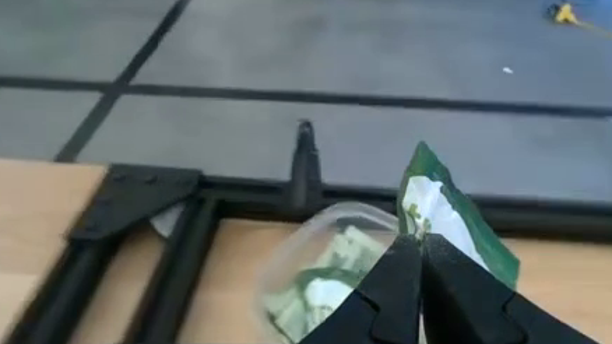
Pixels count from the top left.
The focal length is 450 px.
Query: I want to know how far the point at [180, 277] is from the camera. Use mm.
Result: roughly 256mm
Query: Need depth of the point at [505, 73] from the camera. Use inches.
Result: roughly 71.9in
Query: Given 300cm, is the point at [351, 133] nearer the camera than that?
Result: yes
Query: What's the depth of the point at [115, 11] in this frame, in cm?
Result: roughly 228.0cm
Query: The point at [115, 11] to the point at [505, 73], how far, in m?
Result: roughly 1.832m
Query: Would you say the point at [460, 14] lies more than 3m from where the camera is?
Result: no
